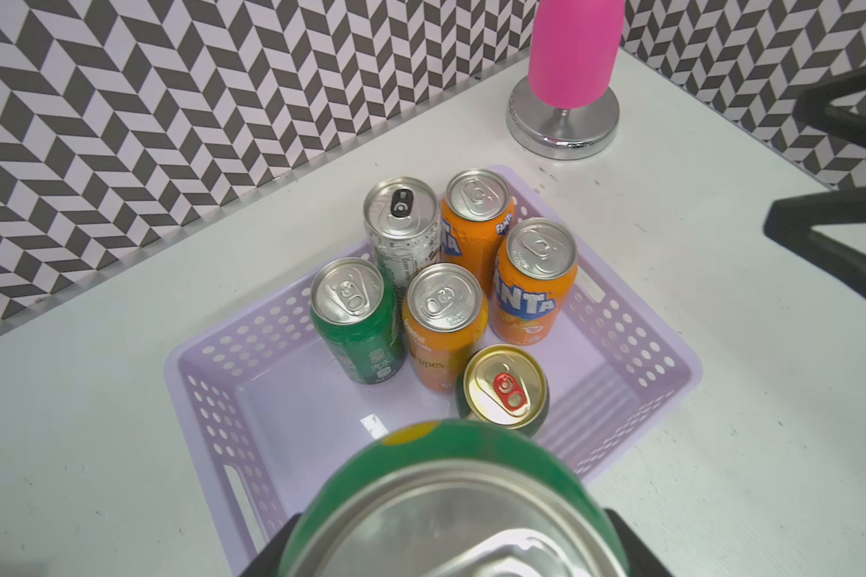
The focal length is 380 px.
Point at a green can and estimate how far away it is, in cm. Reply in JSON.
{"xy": [354, 311], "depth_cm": 28.3}
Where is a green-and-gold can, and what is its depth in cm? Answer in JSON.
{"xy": [503, 397], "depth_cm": 25.4}
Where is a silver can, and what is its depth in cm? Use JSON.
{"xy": [400, 203], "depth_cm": 28.2}
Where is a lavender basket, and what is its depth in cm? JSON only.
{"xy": [273, 414], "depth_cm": 36.4}
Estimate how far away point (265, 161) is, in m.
0.488
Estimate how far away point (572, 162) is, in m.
0.508
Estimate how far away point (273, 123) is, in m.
0.463
